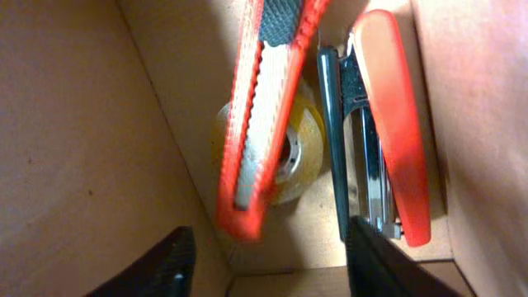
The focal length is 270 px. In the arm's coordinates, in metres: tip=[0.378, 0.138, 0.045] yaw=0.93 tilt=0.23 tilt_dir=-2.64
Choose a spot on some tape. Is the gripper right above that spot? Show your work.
Tape: pixel (301, 157)
Spot straight below the gripper: (276, 196)
Offset right in the picture ~ 0.010 m
Offset up in the picture ~ 0.020 m
Picture right, in the arm's axes = (cos(yaw), sin(yaw)) = (cos(0.93), sin(0.93)) = (0.598, 0.802)
Picture up, in the arm's axes = (-sin(yaw), cos(yaw)) = (-0.802, 0.598)
Move = offset right * picture right + offset up * picture up = 0.010 * (0.598, 0.802) + 0.020 * (-0.802, 0.598) = (-0.010, 0.020) m
New position = tip + move = (0.378, 0.138) + (-0.010, 0.020) = (0.368, 0.158) m
Length of the move = sqrt((-0.010)**2 + 0.020**2) = 0.022 m
Lined up (within 0.02 m)? 0.022 >= 0.02, so no
